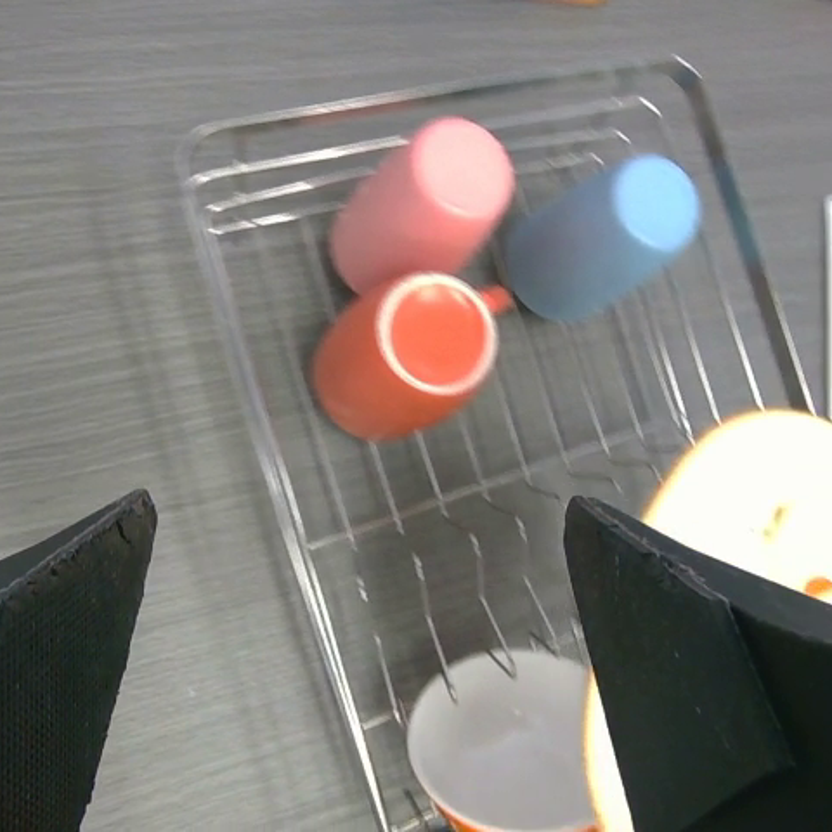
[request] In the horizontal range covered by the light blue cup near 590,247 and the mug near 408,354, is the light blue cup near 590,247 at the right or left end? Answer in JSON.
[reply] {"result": "right"}
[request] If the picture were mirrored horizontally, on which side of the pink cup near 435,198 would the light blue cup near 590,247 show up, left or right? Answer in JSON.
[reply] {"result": "left"}
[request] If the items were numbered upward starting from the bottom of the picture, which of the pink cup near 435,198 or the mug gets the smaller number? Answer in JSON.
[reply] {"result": "the mug"}
